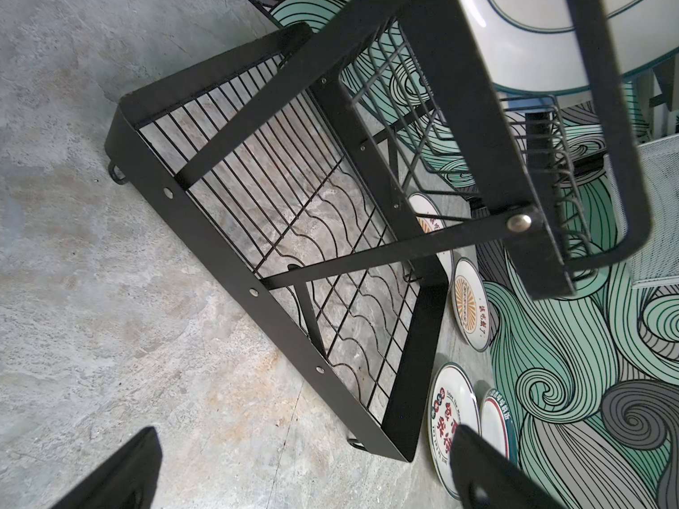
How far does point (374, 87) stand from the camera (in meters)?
0.58

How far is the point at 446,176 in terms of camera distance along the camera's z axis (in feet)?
2.80

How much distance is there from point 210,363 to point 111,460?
20.1cm

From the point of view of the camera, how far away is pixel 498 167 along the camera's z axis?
13.4 cm

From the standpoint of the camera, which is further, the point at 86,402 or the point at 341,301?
the point at 341,301

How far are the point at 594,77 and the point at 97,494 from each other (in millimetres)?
184

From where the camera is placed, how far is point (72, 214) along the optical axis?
0.20 meters

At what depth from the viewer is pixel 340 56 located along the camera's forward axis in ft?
0.40

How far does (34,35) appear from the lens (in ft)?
0.68

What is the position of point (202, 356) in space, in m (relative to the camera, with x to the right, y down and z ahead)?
(-0.123, 0.085, 0.252)

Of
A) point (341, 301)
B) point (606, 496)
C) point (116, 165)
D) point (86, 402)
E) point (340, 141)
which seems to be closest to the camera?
point (86, 402)

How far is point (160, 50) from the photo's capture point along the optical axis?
28.5 centimetres

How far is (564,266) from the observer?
6.45 inches

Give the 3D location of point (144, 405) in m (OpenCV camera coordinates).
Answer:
(-0.150, 0.109, 0.211)

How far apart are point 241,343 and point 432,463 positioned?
1.288ft

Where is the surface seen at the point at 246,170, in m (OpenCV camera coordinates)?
(-0.105, -0.087, 0.326)

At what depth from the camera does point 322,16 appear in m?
0.47

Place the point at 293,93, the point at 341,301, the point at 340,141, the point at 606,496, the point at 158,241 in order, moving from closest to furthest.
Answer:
the point at 293,93 → the point at 158,241 → the point at 341,301 → the point at 340,141 → the point at 606,496

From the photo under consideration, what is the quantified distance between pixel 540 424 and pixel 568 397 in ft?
0.28

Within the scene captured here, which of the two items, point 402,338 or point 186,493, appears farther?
point 402,338

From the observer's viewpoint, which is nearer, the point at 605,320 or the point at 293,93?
the point at 293,93

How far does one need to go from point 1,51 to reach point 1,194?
100 mm

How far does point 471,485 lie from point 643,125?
0.89m
